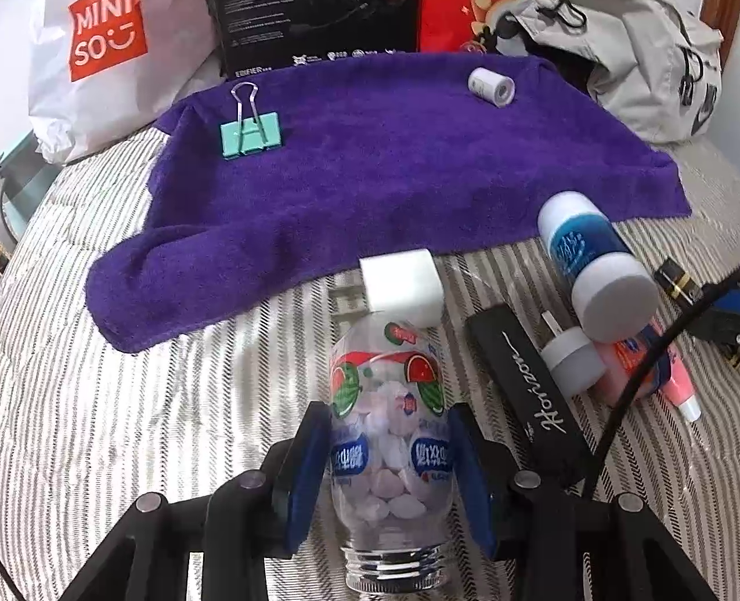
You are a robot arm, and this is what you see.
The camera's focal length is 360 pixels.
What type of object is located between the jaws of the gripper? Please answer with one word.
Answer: Bottle
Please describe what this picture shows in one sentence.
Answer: A black gripper is positioned over a striped fabric surface on which a purple towel, a green binder clip, a white plug and several small containers are arranged, with bags and a black box in the background.
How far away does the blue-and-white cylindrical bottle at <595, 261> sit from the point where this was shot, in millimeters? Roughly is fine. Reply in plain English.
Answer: Approximately 115 mm.
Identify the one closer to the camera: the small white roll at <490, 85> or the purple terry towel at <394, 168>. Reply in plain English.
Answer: It's the purple terry towel.
